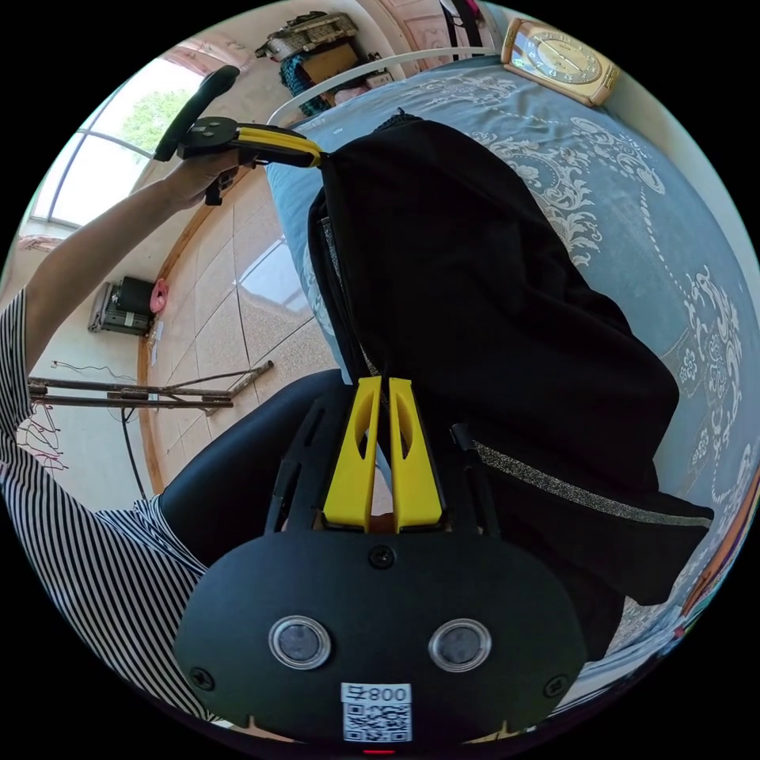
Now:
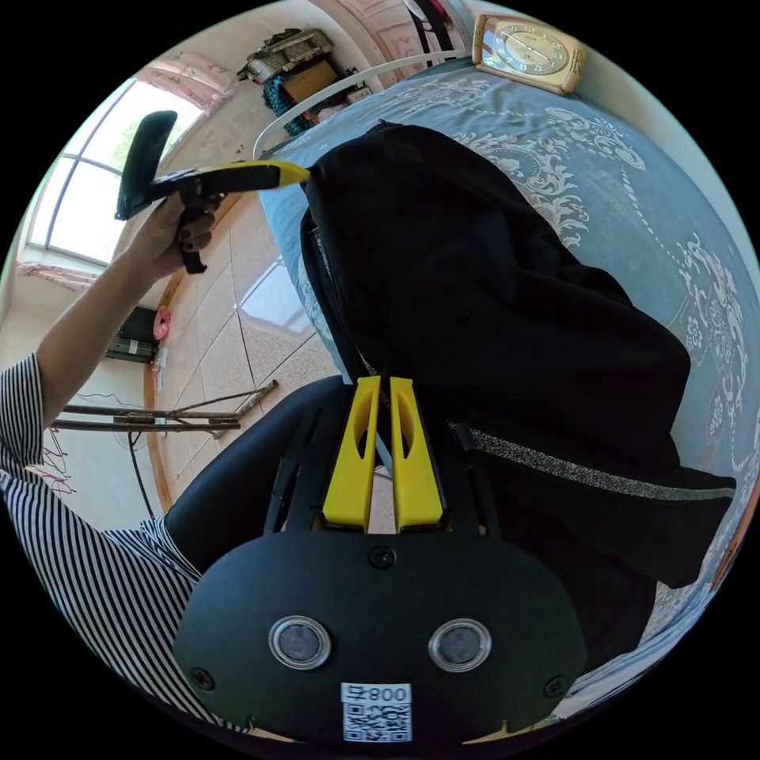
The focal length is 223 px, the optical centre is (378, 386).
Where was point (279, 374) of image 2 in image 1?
[275, 356]
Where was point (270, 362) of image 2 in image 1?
[266, 342]
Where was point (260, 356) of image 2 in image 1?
[257, 335]
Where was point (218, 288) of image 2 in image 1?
[218, 263]
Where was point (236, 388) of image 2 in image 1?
[231, 366]
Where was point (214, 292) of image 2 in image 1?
[214, 267]
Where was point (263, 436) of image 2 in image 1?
[260, 426]
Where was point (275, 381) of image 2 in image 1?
[270, 362]
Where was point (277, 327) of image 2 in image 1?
[276, 306]
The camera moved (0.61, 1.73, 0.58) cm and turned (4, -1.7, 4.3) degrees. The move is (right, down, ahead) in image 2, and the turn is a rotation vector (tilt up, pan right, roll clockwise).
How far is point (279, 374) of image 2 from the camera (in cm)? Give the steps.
Match in image 1: (275, 356)
Lens distortion: small
Without the rotation = (275, 356) rotated by (-4, 1.7, -4.3) degrees = (282, 379)
Shift in y = 379 - 374 = 5 px, too small to triangulate
Depth: about 114.4 cm
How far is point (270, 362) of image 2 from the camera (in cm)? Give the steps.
Match in image 1: (266, 342)
Lens distortion: too large to triangulate
Depth: about 118.7 cm
